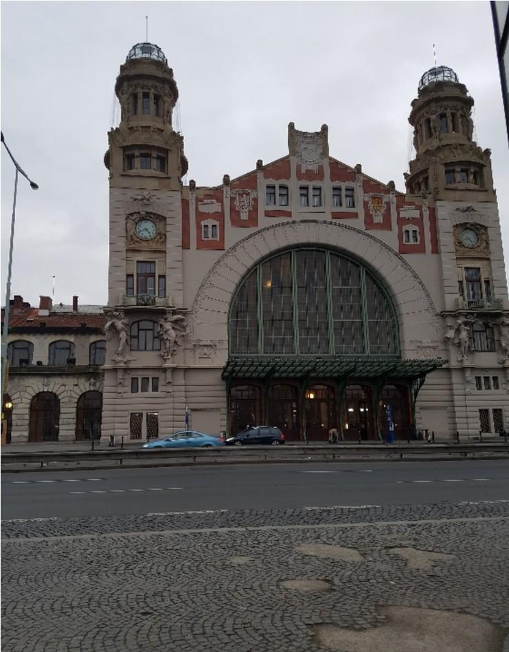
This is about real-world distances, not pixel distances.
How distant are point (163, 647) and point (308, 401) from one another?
39.2 m

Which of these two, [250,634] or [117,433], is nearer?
[250,634]

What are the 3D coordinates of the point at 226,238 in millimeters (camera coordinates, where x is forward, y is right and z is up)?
(45375, -2235, 6977)

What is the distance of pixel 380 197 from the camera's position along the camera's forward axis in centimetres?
4812

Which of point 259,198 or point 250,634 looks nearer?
point 250,634

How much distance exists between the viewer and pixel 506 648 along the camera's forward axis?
5668 mm

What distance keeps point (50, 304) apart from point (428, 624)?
2372 inches

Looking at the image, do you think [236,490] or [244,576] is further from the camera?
[236,490]

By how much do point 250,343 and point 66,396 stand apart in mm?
17257

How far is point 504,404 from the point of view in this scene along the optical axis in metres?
45.0

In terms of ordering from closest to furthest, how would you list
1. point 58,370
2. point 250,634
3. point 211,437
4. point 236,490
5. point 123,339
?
point 250,634
point 236,490
point 211,437
point 123,339
point 58,370

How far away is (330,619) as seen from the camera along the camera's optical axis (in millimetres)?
6594

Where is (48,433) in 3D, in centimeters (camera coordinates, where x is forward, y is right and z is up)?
(4975, -1793, -932)

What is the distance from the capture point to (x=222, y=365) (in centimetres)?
4284

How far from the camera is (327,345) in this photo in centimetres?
4541

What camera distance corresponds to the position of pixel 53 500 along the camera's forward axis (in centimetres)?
1532

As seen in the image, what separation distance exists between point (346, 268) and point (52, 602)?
42103 mm

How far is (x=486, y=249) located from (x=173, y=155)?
2732 cm

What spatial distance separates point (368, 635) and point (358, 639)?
153 millimetres

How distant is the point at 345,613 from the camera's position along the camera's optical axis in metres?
6.76

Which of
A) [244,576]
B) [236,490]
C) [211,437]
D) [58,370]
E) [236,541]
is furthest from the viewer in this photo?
[58,370]

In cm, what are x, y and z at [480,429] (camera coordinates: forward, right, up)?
(4425, 1749, -797)

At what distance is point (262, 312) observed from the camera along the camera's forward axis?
45156 millimetres
